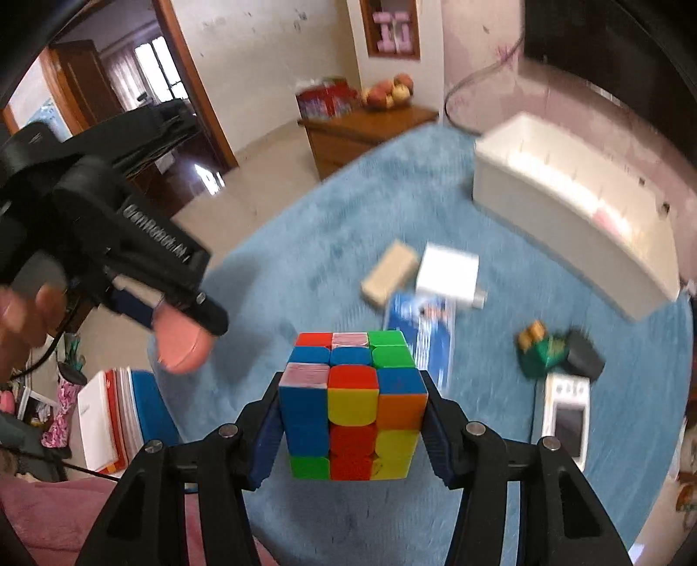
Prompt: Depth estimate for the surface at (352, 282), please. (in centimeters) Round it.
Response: Maybe 27 cm.

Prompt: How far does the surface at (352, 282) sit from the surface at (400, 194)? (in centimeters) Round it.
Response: Looks like 15 cm.

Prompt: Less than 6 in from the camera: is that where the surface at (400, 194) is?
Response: No.

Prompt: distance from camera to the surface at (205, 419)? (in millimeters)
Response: Close to 218 mm.

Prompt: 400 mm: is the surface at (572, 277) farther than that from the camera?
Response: No.

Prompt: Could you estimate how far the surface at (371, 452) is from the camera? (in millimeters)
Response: Roughly 98 mm.

